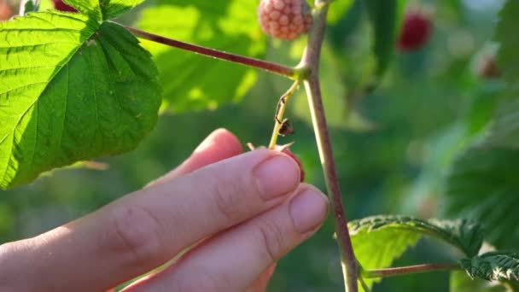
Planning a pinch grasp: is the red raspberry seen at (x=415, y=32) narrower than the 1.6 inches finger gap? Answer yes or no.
Yes
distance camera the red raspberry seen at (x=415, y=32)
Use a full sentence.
Along the camera's viewing axis, the red raspberry seen at (x=415, y=32) is 18.8 inches out.
